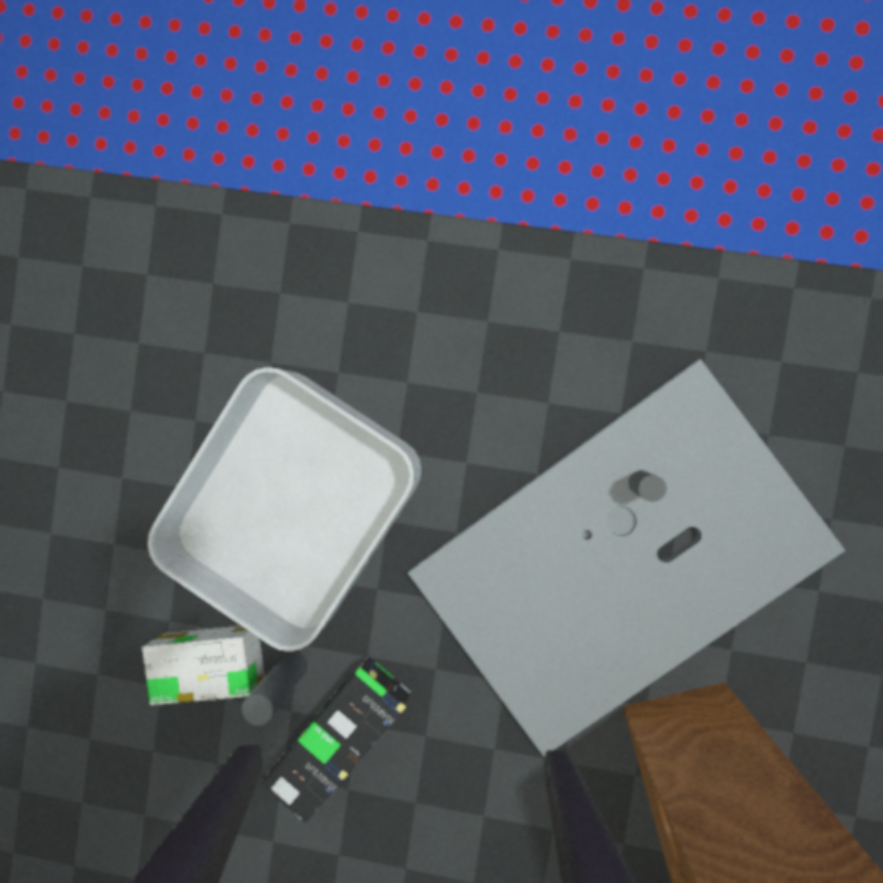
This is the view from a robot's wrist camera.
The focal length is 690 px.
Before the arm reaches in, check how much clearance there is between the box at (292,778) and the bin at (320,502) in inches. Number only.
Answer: 1.2
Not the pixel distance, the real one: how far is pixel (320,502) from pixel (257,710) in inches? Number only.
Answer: 4.7
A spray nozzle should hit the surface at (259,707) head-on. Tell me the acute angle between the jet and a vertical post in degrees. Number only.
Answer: 1
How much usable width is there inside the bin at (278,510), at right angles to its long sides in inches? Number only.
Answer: 4.2
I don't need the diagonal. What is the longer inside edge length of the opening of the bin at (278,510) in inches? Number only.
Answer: 5.1
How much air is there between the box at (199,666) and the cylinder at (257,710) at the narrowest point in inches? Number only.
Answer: 0.4
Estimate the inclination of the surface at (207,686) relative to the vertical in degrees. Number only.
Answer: 90
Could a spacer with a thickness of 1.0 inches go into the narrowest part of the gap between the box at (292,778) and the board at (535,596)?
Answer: Yes
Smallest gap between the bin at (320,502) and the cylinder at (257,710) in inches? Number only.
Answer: 0.6
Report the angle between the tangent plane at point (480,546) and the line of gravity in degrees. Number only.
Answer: 90
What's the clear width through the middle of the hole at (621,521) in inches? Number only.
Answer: 0.7
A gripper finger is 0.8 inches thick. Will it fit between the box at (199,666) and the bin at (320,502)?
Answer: No
